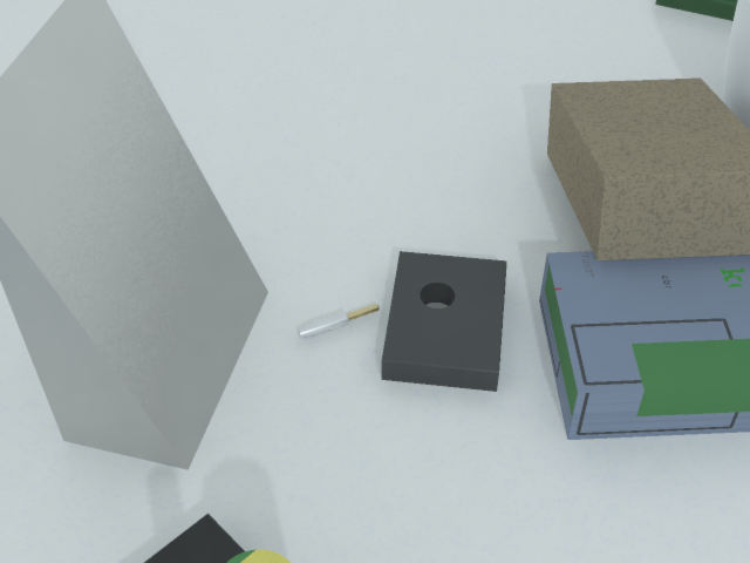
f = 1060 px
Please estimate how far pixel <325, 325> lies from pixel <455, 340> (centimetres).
6.7
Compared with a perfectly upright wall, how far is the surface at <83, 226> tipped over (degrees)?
19
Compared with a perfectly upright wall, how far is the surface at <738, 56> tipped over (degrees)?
3
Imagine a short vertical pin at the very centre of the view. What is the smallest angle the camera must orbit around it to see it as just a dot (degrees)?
43
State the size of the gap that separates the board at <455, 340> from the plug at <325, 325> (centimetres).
0.7
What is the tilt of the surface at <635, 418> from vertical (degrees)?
0
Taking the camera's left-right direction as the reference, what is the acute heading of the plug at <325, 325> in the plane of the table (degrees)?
24
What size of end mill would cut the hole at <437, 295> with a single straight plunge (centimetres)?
1.8
